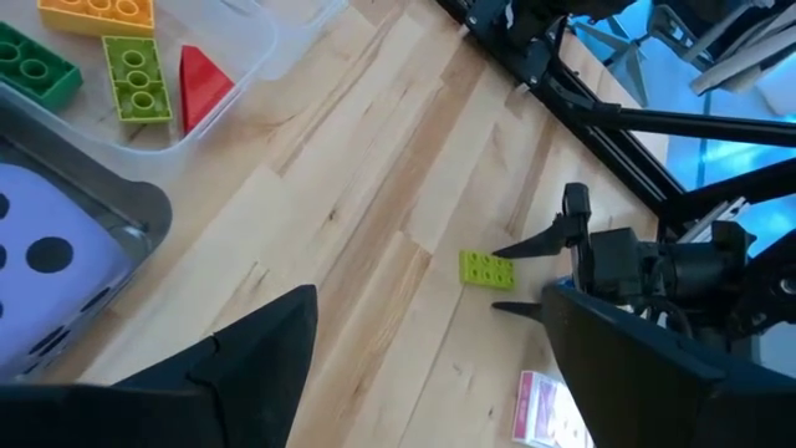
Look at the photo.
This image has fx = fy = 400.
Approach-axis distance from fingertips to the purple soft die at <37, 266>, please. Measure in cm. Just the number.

6.6

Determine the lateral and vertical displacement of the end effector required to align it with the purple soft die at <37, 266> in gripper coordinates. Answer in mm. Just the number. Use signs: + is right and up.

-174, -22

